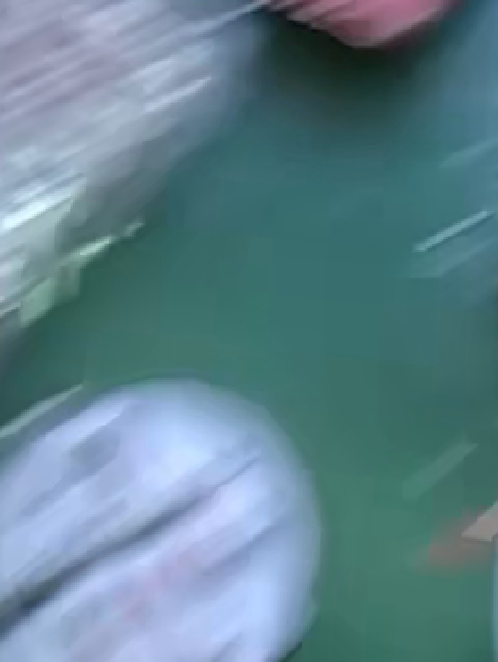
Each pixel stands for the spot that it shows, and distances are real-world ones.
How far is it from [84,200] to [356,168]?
103 millimetres

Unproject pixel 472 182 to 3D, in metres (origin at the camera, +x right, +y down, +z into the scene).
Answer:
(0.084, -0.056, 0.400)

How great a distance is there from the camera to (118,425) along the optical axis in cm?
35.7

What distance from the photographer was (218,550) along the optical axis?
336 millimetres

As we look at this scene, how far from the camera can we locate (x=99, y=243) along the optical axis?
1.299ft

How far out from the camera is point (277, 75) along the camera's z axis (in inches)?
15.82

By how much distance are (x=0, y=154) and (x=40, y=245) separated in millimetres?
41

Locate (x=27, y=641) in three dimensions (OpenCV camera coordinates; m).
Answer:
(-0.066, 0.091, 0.329)

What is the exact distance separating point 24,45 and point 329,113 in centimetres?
12.7

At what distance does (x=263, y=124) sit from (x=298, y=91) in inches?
0.74

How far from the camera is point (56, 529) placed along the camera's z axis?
13.52 inches

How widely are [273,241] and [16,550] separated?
144 millimetres

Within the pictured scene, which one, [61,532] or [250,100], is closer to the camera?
[61,532]

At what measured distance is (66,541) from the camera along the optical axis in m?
0.341

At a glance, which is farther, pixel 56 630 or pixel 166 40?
pixel 166 40

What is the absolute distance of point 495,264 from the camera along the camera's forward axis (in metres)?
0.390

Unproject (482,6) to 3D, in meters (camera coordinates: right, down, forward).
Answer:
(0.094, -0.130, 0.415)

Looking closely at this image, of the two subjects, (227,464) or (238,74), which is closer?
(227,464)

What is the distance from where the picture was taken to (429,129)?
403 mm

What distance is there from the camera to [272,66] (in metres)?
0.402

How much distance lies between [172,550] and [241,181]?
0.460 feet
